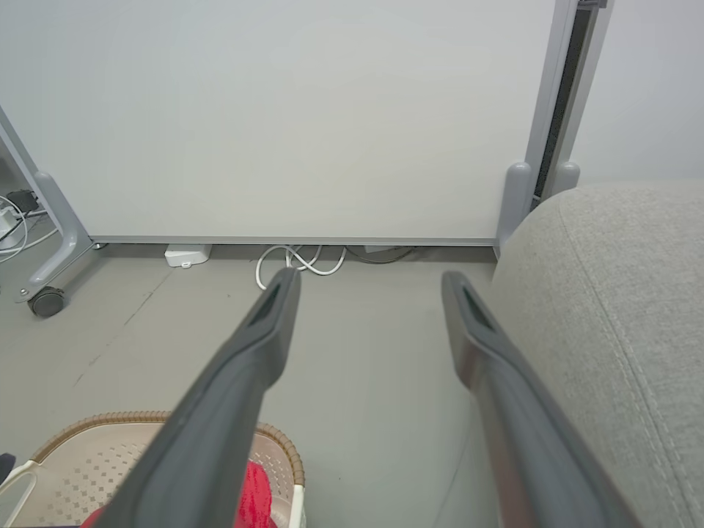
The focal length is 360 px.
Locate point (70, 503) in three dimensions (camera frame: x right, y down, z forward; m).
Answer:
(-0.311, 0.265, 0.394)

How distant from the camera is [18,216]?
41.69 inches

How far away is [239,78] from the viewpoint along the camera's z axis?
0.576 metres

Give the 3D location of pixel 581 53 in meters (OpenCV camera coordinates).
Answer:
(0.330, -0.304, 0.481)

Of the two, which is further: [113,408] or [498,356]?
[113,408]

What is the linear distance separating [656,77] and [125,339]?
0.993 metres

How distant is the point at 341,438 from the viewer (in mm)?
509

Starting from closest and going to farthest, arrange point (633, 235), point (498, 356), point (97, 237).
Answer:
point (498, 356) < point (633, 235) < point (97, 237)

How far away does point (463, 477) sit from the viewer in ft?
1.479

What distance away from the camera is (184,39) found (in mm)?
549

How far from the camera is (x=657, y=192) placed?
29.1 cm

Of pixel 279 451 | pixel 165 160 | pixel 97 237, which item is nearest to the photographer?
pixel 279 451

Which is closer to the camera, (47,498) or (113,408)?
(47,498)

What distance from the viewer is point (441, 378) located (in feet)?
1.851

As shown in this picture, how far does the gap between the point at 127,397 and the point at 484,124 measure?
733 mm

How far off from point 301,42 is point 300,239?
0.369m

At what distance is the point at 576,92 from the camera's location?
513 millimetres

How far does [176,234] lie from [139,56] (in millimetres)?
359

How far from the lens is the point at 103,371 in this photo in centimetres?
63.8

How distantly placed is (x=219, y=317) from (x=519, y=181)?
2.028 feet

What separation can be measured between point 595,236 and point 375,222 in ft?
1.552

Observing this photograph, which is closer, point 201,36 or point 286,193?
point 201,36

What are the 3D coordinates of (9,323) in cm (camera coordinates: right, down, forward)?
(-72.4, 12.6, 76.2)
